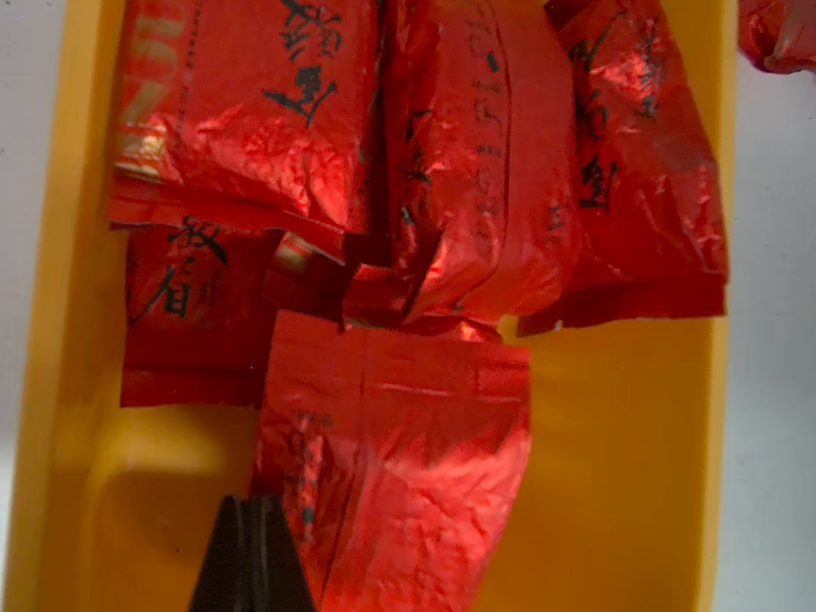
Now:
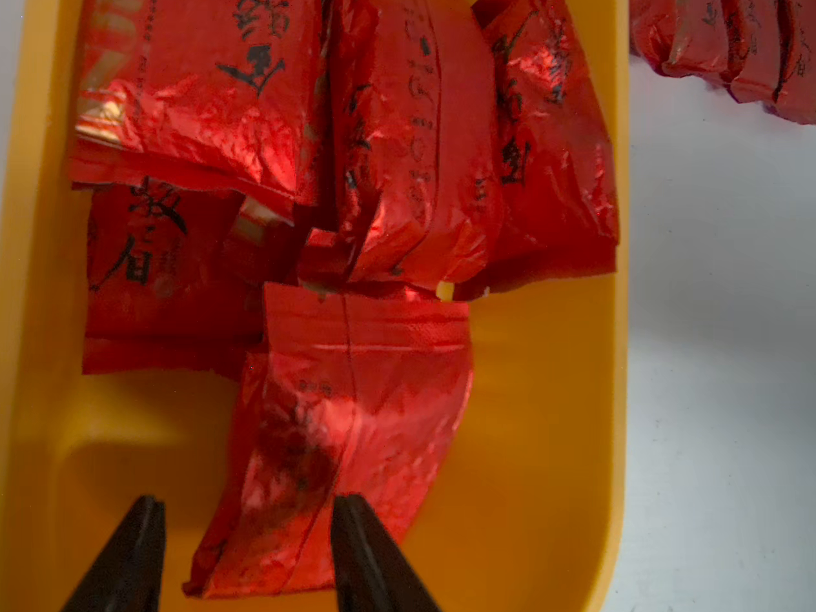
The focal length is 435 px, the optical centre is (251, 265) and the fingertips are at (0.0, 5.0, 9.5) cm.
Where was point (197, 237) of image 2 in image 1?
[238, 269]
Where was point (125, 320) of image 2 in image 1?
[164, 353]
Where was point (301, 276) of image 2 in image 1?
[347, 313]
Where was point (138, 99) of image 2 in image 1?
[179, 132]
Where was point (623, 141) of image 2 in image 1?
[729, 156]
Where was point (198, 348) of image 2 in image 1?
[238, 382]
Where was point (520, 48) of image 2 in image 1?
[604, 54]
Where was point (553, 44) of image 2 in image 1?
[644, 48]
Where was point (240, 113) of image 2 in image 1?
[287, 143]
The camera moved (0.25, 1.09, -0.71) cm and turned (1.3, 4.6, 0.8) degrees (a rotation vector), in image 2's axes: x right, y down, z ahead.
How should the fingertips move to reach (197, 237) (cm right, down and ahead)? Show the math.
Same point in image 1: (238, 269)
Lens distortion: small
Corrected for the turn = (238, 269) rotated by (-1.3, -4.6, -0.8) degrees = (203, 279)
Disparity in y = 279 - 237 = 42 px
Pixels from centre = 279 - 265 = 14 px
Depth = (focal length × move down - pixels from centre × move ahead) / disparity = (435 × 1.09 - 14 × (-0.71)) / 42 = (474.15 - (-9.94)) / 42 = 484.09 / 42 = 11.5 cm
Right of the camera = (x - centre x) × depth / focal length = (197 - 251) × 11.5 / 435 = -1.4 cm
Down from the camera = (y - centre y) × depth / focal length = (237 - 265) × 11.5 / 435 = -0.7 cm
From the fingertips = (right, down, depth) - fingertips = (-1.4, -0.7, 11.5) - (0.0, 5.0, 9.5) = (-1.4, -5.7, 2.0) cm
Between the fingers? no
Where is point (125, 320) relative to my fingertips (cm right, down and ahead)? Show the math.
Same point in image 1: (164, 353)
Lens distortion: small
Corrected for the turn = (164, 353) rotated by (-1.3, -4.6, -0.8) degrees = (128, 367)
Disparity in y = 367 - 320 = 47 px
Pixels from centre = 367 - 265 = 102 px
Depth = (focal length × move down - pixels from centre × move ahead) / disparity = (435 × 1.09 - 102 × (-0.71)) / 47 = (474.15 - (-72.42)) / 47 = 546.57 / 47 = 11.6 cm
Right of the camera = (x - centre x) × depth / focal length = (125 - 251) × 11.6 / 435 = -3.4 cm
Down from the camera = (y - centre y) × depth / focal length = (320 - 265) × 11.6 / 435 = 1.5 cm
From the fingertips = (right, down, depth) - fingertips = (-3.4, 1.5, 11.6) - (0.0, 5.0, 9.5) = (-3.4, -3.5, 2.1) cm
Between the fingers? no
